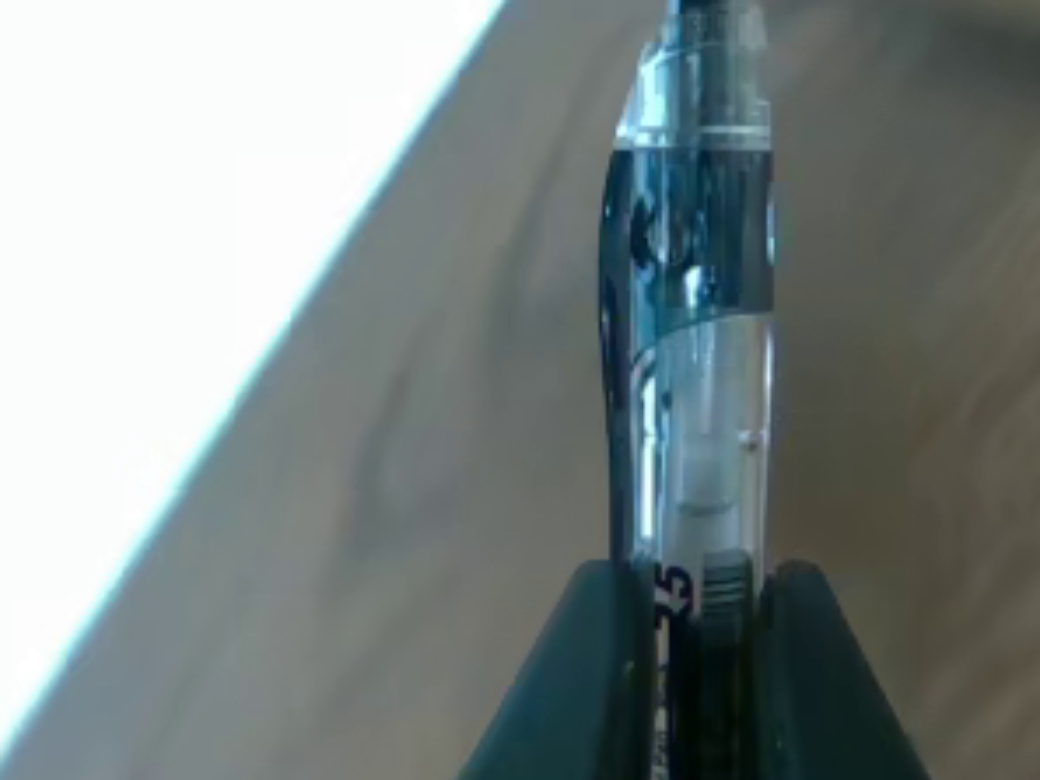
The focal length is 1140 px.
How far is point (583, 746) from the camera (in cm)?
6.4
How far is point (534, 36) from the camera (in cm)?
41.2
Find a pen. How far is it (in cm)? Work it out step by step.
Position in the image: (688, 225)
Edge pixels: (604, 369), (772, 369)
Apparent span = 772 - 604 = 168 px
Real span ≈ 1.4 cm
Distance from the camera = focal length * real span / apparent span = 1140 * 1.4 / 168 = 9.5 cm
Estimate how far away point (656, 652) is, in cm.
8.5
